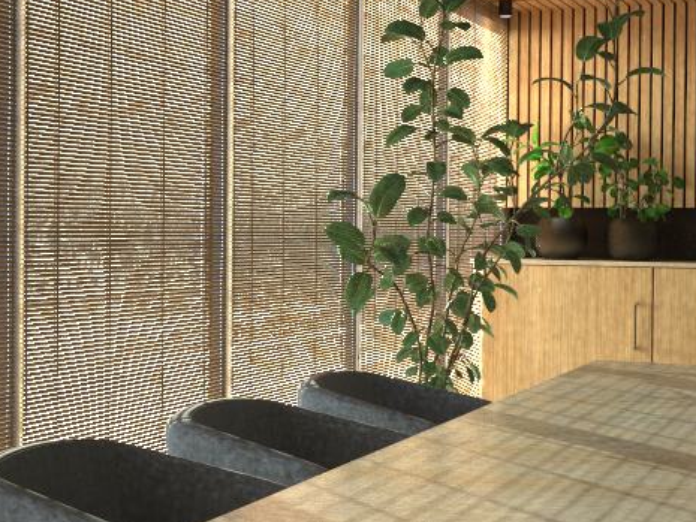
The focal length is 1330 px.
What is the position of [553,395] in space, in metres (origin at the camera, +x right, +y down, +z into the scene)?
(0.68, 0.45, 4.39)

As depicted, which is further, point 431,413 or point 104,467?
point 431,413

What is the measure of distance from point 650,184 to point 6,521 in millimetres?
6724

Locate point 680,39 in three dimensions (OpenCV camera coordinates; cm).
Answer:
(231, -154, 918)

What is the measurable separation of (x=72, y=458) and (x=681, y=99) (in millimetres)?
6769

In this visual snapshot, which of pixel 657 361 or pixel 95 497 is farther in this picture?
pixel 657 361

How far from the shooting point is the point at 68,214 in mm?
4634

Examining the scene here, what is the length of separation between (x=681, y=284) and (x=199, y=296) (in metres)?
4.18

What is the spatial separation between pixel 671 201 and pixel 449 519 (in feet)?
23.3

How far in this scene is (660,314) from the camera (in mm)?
8675

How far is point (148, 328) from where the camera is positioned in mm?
5144

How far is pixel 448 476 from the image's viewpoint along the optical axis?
295 centimetres

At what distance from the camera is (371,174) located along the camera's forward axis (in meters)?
7.25

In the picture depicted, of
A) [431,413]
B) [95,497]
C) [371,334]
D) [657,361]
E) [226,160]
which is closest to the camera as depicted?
[95,497]

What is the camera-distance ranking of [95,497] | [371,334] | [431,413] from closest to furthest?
[95,497], [431,413], [371,334]

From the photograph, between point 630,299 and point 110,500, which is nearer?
point 110,500

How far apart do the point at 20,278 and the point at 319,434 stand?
113 centimetres

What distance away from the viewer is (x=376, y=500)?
2688 mm

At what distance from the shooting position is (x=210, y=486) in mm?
3373

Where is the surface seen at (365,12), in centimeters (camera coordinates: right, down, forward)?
(10, -134, 712)

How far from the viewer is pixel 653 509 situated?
2.62m

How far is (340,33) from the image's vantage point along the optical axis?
6810mm

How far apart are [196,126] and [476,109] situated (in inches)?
143
